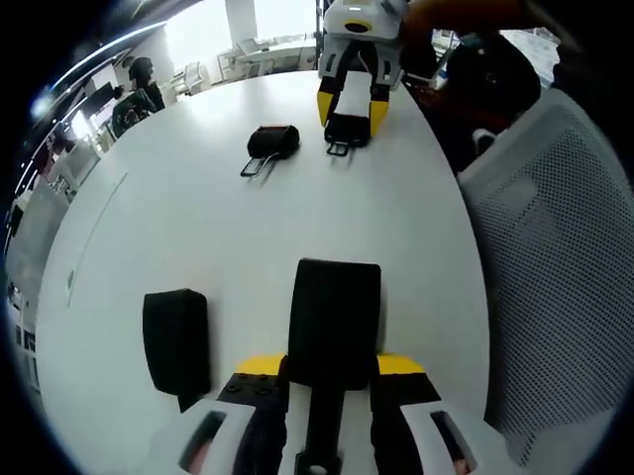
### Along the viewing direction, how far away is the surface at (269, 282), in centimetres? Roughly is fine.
15 cm

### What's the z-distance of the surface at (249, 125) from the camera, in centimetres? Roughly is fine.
26 cm

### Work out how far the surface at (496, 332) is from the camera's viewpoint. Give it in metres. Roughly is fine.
0.13 m

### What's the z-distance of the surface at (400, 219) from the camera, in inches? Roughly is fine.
7 in

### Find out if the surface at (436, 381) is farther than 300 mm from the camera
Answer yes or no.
No

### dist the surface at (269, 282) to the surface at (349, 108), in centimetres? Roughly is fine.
29 cm

